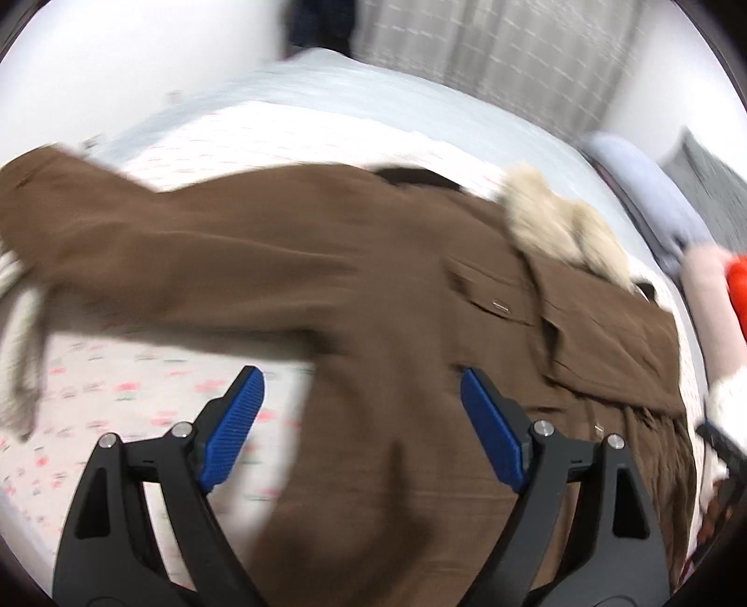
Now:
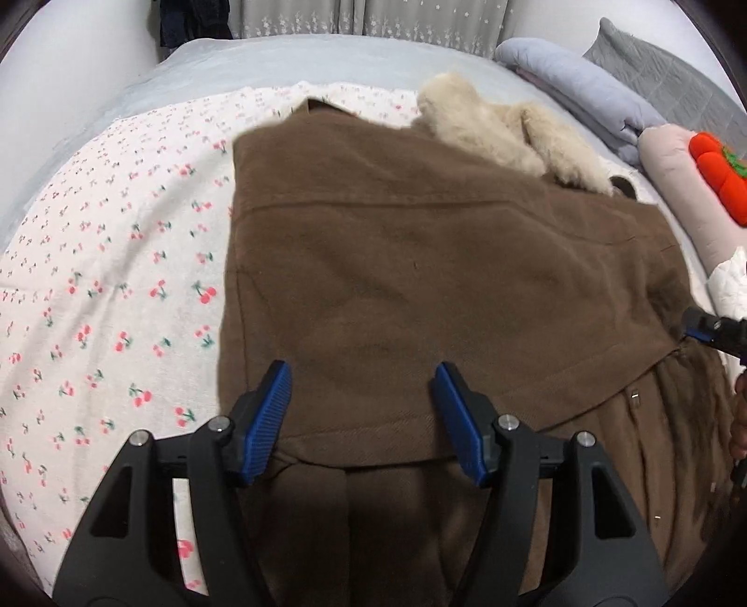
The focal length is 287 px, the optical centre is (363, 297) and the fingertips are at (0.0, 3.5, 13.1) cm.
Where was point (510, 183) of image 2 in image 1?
[547, 260]
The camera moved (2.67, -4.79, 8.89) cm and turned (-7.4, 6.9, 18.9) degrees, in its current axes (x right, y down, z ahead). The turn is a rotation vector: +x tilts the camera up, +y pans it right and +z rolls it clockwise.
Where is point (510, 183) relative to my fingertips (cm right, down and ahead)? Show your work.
In image 1: (547, 260)
Lens distortion: too large to triangulate
Estimated depth ≈ 17.1 cm
Right of the camera ≈ 10.4 cm
Down from the camera ≈ -8.0 cm
From the fingertips = (right, down, depth) − fingertips = (10.4, -8.0, 17.1) − (0.0, 3.5, 13.1) = (10.4, -11.5, 4.0) cm
If I closed now, would that point be between the fingertips? no
